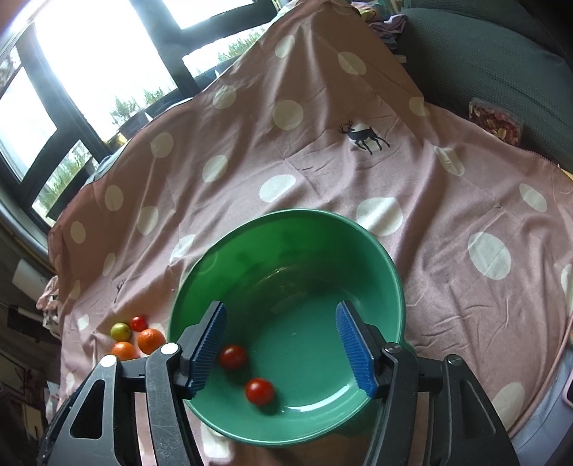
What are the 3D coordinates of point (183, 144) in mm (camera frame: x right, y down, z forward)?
(-251, -221, 481)

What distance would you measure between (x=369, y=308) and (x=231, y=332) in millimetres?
151

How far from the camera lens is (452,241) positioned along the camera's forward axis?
0.710 ft

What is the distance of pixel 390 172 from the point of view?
0.325 m

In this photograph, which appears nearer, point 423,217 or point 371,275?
point 371,275

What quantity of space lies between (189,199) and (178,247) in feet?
0.385

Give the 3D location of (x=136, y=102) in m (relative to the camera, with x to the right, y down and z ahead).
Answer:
(-0.808, -0.728, 0.874)

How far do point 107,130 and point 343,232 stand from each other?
132.7cm

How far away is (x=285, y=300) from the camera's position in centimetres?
24.0

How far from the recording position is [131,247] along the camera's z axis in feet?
1.424

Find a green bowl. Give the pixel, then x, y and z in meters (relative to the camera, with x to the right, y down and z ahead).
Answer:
(197,285), at (-0.094, 0.054, 0.220)

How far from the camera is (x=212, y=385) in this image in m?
0.168

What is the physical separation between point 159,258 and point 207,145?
0.904 feet

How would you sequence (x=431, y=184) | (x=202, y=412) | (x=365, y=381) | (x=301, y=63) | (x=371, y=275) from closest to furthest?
(x=365, y=381), (x=202, y=412), (x=371, y=275), (x=431, y=184), (x=301, y=63)

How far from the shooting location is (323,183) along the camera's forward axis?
1.141ft

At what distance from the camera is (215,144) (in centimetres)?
47.4

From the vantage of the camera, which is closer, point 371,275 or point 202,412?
point 202,412

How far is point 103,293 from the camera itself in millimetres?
401
